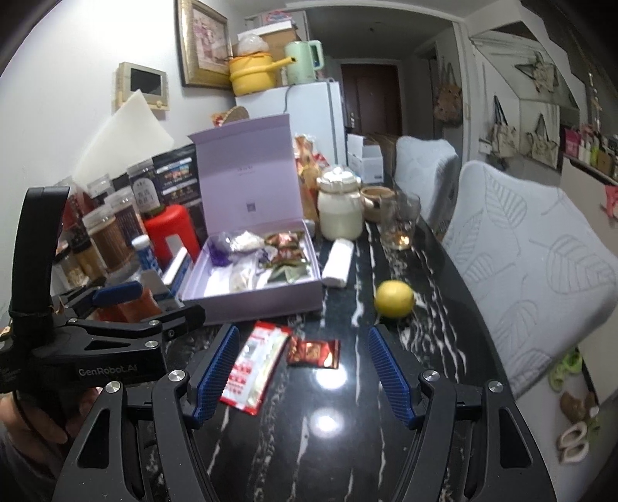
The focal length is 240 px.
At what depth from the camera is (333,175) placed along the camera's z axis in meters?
0.46

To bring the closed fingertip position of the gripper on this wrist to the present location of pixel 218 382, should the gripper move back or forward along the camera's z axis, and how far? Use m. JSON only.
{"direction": "back", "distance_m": 0.046}

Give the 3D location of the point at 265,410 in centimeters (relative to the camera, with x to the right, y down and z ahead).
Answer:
(-4.6, 17.3, 23.8)

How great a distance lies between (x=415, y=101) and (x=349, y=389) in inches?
148.38

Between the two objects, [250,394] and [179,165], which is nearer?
[250,394]

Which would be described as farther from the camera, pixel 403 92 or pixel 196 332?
pixel 403 92

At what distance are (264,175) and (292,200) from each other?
0.09 metres

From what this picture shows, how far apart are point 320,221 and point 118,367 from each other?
0.48 metres

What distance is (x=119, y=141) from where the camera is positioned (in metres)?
0.41

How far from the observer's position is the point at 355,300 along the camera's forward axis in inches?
14.86

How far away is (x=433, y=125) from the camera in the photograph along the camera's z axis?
237.7 cm

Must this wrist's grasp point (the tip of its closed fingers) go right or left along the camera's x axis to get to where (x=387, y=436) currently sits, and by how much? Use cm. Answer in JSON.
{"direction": "right", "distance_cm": 8.8}

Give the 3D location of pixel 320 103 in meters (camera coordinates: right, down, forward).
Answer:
(0.074, -0.747, 0.929)

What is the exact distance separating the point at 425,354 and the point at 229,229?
17.90 inches

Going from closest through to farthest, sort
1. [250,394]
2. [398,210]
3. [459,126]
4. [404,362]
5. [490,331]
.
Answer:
[404,362], [250,394], [490,331], [398,210], [459,126]

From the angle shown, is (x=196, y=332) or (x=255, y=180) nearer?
(x=196, y=332)

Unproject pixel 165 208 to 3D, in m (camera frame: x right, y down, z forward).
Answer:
(-0.285, -0.114, 0.423)

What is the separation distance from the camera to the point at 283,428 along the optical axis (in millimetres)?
219

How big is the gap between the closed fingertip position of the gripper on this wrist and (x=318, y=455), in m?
0.17

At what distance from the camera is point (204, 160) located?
18.68 inches

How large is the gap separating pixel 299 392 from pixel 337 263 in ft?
0.80

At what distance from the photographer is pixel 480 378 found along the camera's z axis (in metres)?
0.22

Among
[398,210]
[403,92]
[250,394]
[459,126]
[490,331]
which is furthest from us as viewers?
[403,92]

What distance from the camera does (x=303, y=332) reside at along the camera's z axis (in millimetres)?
337

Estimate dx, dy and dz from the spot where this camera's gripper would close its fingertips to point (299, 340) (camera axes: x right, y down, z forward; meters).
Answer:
(-0.008, 0.067, 0.179)

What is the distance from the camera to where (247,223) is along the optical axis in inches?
20.23

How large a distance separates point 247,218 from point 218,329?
0.26 metres
